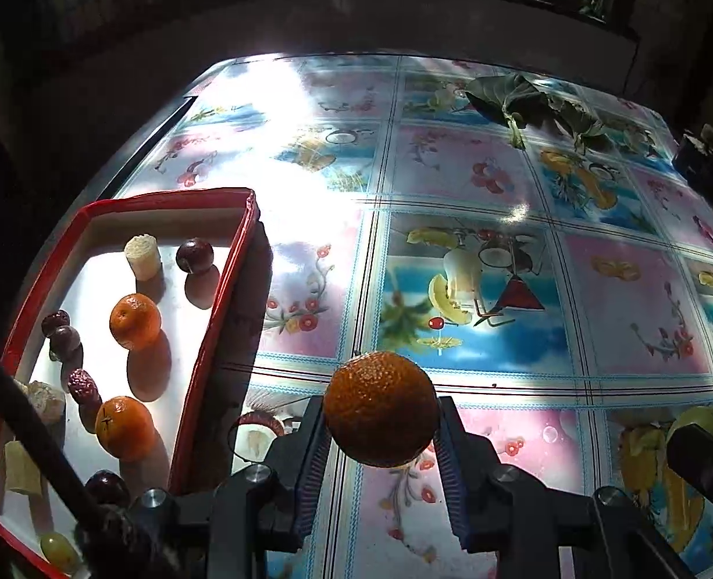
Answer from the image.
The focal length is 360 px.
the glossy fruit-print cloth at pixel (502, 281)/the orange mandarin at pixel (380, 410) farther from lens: The glossy fruit-print cloth.
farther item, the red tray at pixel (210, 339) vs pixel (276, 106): Pixel (276, 106).
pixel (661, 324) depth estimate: 0.20 meters.
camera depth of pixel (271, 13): 0.96 meters.
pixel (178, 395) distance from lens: 0.19 meters.
